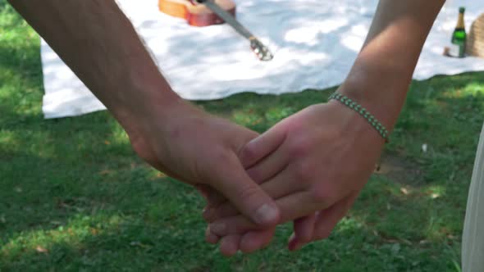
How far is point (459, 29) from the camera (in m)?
4.46
